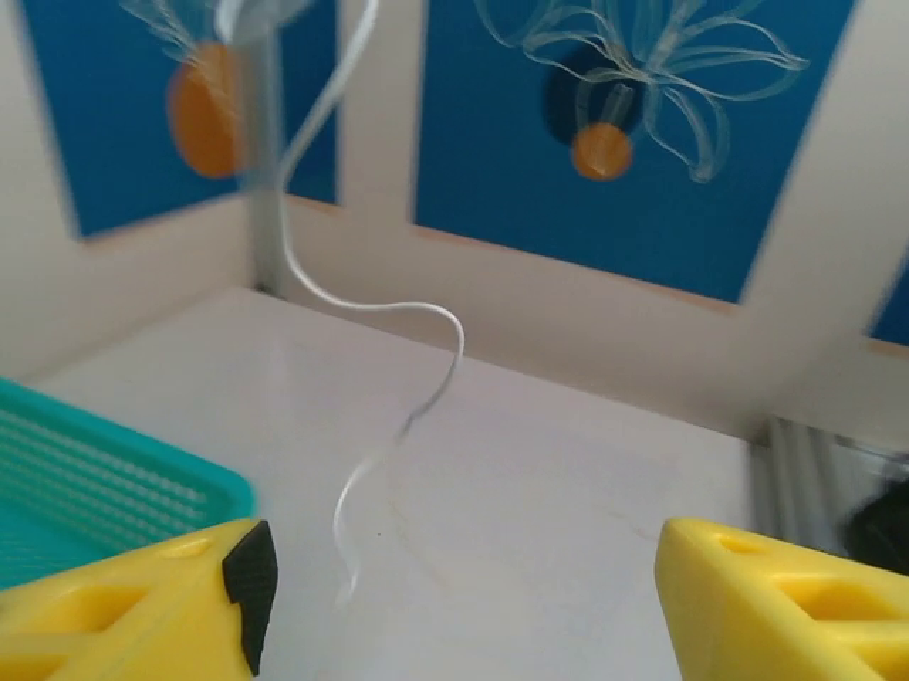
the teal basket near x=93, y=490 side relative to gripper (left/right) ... left
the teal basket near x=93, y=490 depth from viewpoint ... 15.4 inches
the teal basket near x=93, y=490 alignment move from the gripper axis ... 10.2 inches left / 7.6 inches down
